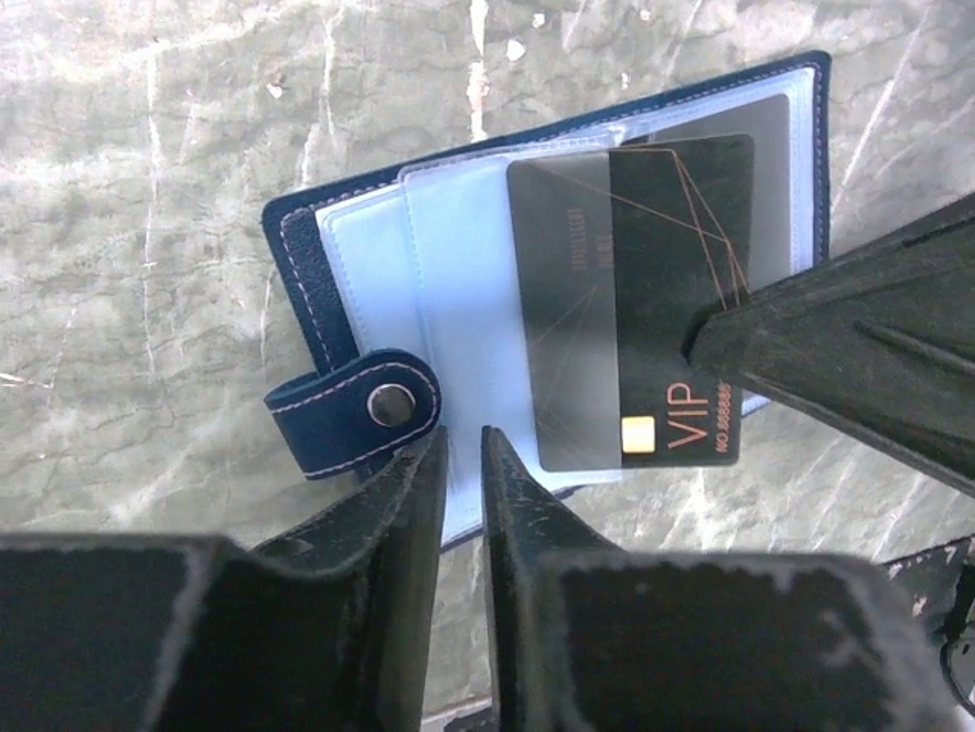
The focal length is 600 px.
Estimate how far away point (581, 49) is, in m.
0.14
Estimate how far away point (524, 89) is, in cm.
13.9
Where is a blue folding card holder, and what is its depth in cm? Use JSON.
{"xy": [393, 258], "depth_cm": 13.3}
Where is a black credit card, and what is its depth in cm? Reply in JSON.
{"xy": [631, 232], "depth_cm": 14.0}
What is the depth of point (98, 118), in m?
0.11
